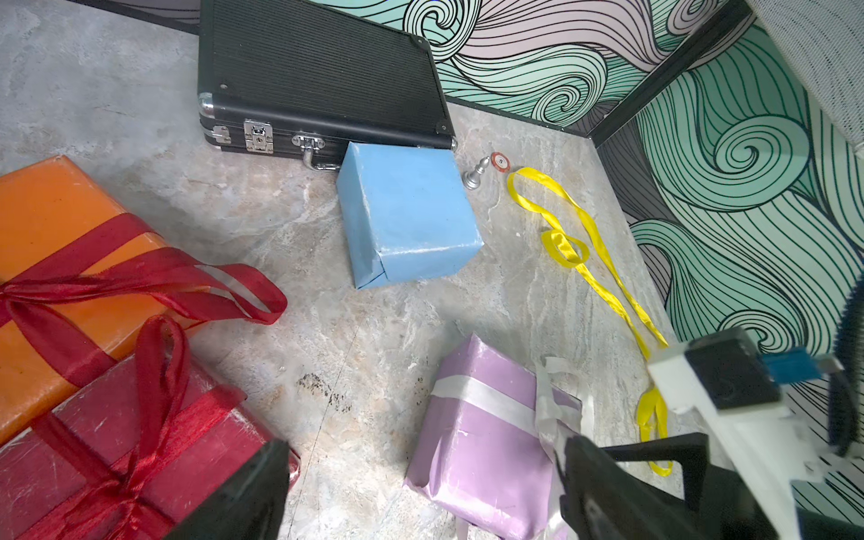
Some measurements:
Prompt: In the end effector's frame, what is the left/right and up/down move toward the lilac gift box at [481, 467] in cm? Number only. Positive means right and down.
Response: 4.6, 15.8

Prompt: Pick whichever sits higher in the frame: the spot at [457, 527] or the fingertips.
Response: the fingertips

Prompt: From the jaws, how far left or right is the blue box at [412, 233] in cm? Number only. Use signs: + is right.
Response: -1.4

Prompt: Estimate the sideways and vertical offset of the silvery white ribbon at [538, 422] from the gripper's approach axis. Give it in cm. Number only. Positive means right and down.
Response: 10.4, 15.2

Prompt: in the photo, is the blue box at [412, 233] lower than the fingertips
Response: no

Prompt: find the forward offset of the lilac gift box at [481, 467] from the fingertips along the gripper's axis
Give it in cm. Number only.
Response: 9.5

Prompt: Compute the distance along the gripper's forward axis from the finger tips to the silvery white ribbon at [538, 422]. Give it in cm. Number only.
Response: 13.0

